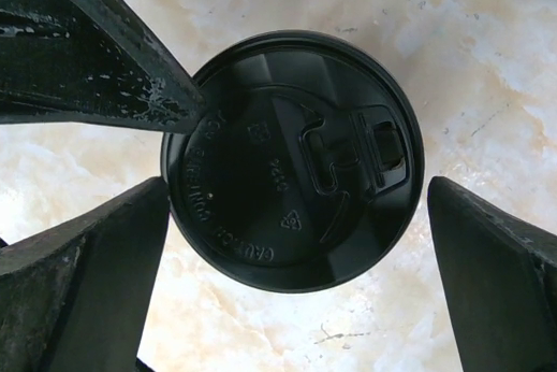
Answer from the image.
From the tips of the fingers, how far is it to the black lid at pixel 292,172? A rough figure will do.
Looks like 1 centimetre.
